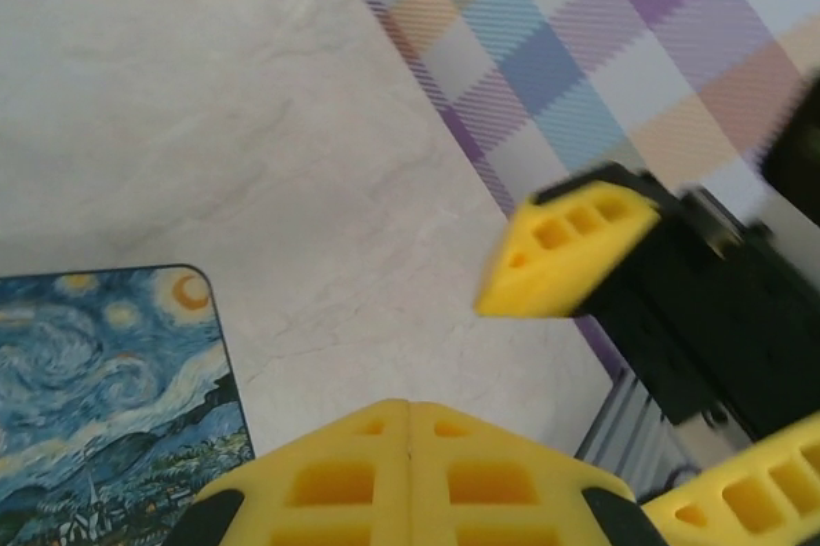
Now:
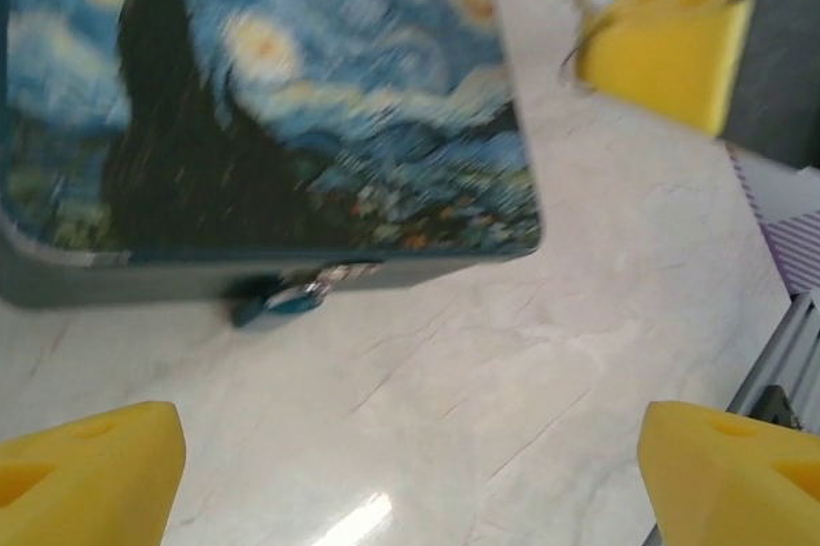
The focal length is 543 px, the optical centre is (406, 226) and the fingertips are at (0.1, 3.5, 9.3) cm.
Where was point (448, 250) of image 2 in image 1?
[150, 542]
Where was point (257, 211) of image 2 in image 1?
out of view
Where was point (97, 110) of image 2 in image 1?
out of view
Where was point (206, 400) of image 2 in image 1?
out of view
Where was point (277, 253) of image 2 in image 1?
out of view
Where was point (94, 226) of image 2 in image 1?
out of view
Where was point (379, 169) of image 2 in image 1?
[79, 501]
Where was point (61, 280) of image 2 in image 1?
out of view
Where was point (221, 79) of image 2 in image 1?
out of view
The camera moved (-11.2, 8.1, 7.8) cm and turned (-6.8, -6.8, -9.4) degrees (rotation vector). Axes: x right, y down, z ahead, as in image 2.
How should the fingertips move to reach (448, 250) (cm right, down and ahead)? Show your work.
Match in image 1: (150, 542)
Lens distortion: small
Corrected for the turn = (150, 542) rotated by (6.8, 6.8, 9.4) degrees = (198, 413)
Parallax in x = 198 − 448 = -250 px
Pixels from centre = 198 − 406 = -208 px
Depth = (focal length × move right − pixels from centre × move ahead) ÷ parallax = (543 × (-11.2) − (-208) × 7.8) ÷ (-250) = (-6081.6 − (-1622.4)) ÷ (-250) = -4459.2 ÷ (-250) = 17.8 cm
Right of the camera = (x − centre x) × depth ÷ focal length = (448 − 406) × 17.8 ÷ 543 = 1.4 cm
Down from the camera = (y − centre y) × depth ÷ focal length = (250 − 226) × 17.8 ÷ 543 = 0.8 cm
From the fingertips = (right, down, depth) − fingertips = (1.4, 0.8, 17.8) − (0.1, 3.5, 9.3) = (1.3, -2.7, 8.5) cm
Between the fingers? no
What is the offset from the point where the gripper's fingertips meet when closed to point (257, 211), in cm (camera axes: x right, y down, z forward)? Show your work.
Match in image 1: out of view, so can't triangulate
Depth by eye ≈ 13.7 cm
Right of the camera = (x − centre x) × depth ÷ focal length = (257 − 406) × 13.7 ÷ 543 = -3.8 cm
Down from the camera = (y − centre y) × depth ÷ focal length = (211 − 226) × 13.7 ÷ 543 = -0.4 cm
From the fingertips = (right, down, depth) − fingertips = (-3.8, -0.4, 13.7) − (0.1, 3.5, 9.3) = (-3.9, -3.9, 4.4) cm
Between the fingers? no
